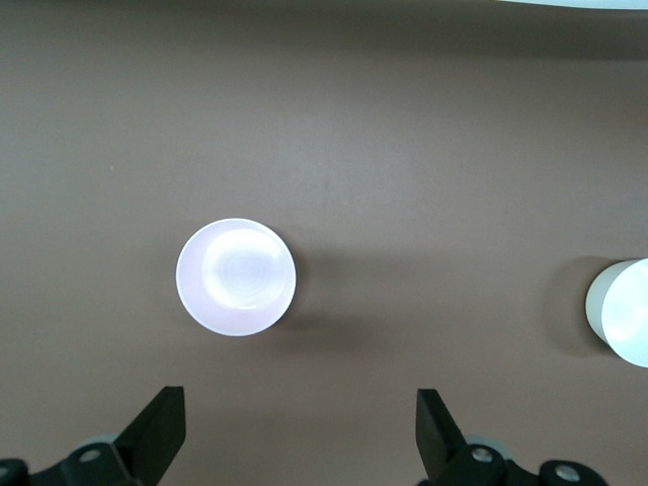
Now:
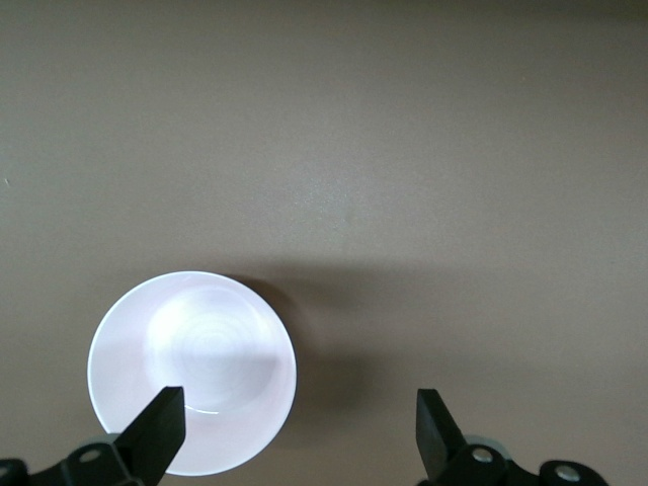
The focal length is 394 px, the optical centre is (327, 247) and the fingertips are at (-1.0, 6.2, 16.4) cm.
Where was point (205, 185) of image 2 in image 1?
[235, 166]
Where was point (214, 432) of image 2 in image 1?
[245, 318]
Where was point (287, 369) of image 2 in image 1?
[289, 282]
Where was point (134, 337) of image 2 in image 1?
[198, 260]
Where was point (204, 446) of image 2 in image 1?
[239, 323]
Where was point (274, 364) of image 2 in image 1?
[281, 278]
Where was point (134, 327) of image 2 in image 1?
[199, 253]
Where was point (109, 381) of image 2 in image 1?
[187, 284]
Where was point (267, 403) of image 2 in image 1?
[277, 302]
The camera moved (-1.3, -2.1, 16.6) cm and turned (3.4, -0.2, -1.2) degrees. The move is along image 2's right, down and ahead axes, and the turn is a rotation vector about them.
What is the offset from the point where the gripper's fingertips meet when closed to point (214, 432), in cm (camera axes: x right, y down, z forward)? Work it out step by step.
In image 1: (245, 318)
Lens distortion: small
With the camera's turn undone = (245, 318) rotated by (-3.4, 0.2, 1.2) degrees = (244, 341)
Disparity in y = 341 − 432 = -91 px
Pixels from centre = 341 − 247 = 94 px
Depth = (focal length × move down − pixels from centre × move ahead) ÷ disparity = (394 × (-2.1) − 94 × 16.6) ÷ (-91) = (-827.4 − 1560.4) ÷ (-91) = -2387.8 ÷ (-91) = 26.2 cm
Right of the camera ≈ -7.6 cm
Down from the camera ≈ 12.5 cm
From the fingertips = (right, down, depth) − fingertips = (-7.6, 12.5, 26.2) − (-1.0, 6.2, 16.4) = (-6.6, 6.3, 9.8) cm
Would the fingertips close on that exact spot? no
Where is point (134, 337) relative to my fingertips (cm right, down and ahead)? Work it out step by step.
In image 1: (198, 260)
Lens distortion: small
With the camera's turn undone = (198, 260) rotated by (-3.4, 0.2, 1.2) degrees = (199, 281)
Disparity in x = 199 − 134 = 65 px
Pixels from centre = 199 − 327 = -128 px
Depth = (focal length × move right − pixels from centre × move ahead) ÷ disparity = (394 × (-1.3) − (-128) × 16.6) ÷ 65 = (-512.2 − (-2124.8)) ÷ 65 = 1612.6 ÷ 65 = 24.8 cm
Right of the camera ≈ -12.3 cm
Down from the camera ≈ 5.7 cm
From the fingertips = (right, down, depth) − fingertips = (-12.3, 5.7, 24.8) − (-1.0, 6.2, 16.4) = (-11.3, -0.5, 8.4) cm
Would the fingertips close on that exact spot? no
